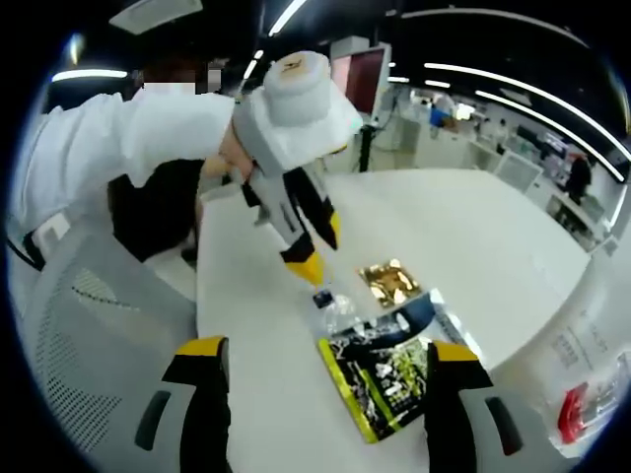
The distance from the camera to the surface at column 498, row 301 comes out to 23 cm.
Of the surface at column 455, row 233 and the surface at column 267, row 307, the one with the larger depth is the surface at column 455, row 233.
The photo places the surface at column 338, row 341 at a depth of 19 cm.
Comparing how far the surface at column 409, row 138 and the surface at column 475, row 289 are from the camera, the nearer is the surface at column 475, row 289.
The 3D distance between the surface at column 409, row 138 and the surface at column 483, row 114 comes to 193 cm.
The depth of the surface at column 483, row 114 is 259 cm.
